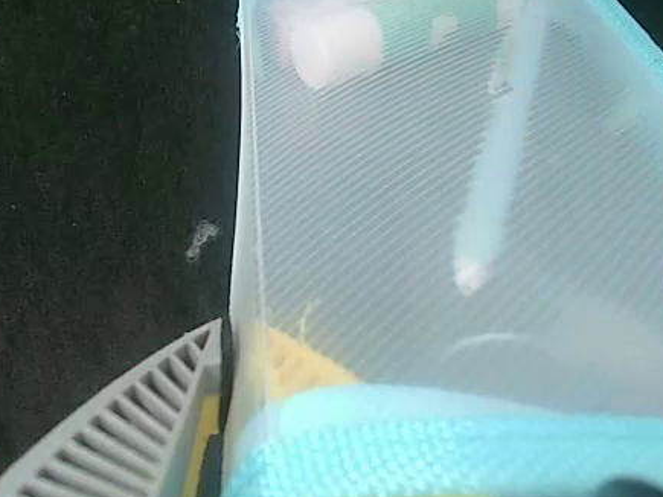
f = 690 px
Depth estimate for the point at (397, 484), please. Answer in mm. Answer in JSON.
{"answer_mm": 86}
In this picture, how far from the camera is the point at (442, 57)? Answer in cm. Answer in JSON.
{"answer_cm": 25.6}
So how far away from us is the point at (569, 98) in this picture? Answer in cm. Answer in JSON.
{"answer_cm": 23.6}
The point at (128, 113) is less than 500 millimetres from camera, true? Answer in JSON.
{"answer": true}
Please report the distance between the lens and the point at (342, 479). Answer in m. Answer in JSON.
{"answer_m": 0.087}
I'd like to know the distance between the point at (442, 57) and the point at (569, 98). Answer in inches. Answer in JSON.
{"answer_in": 1.9}
